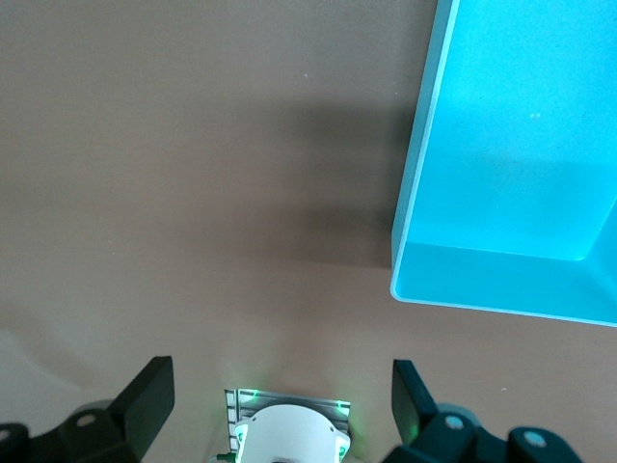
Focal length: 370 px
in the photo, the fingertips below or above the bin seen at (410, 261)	below
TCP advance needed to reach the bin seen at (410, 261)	0.23 metres
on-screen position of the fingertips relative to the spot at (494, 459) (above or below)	above
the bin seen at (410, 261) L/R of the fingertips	right
